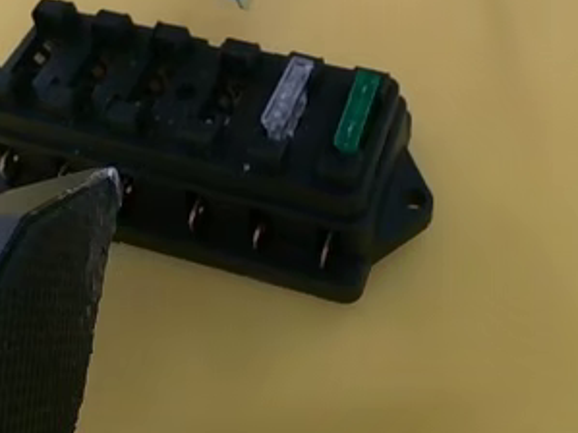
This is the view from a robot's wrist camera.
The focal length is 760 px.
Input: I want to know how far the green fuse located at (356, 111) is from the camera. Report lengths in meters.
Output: 0.160 m.
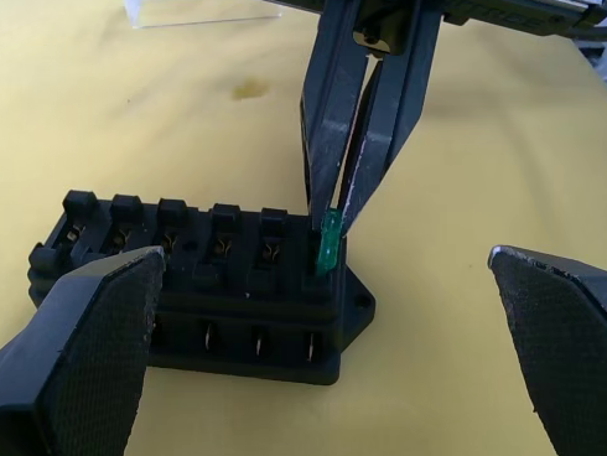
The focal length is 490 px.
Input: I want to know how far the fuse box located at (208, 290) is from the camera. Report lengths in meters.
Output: 0.131 m.
